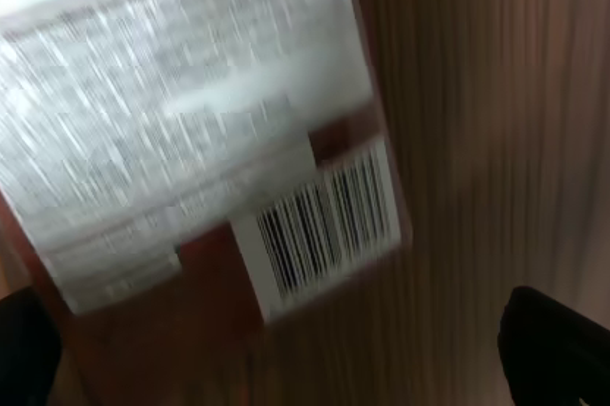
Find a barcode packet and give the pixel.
173,128

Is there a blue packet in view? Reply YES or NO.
NO

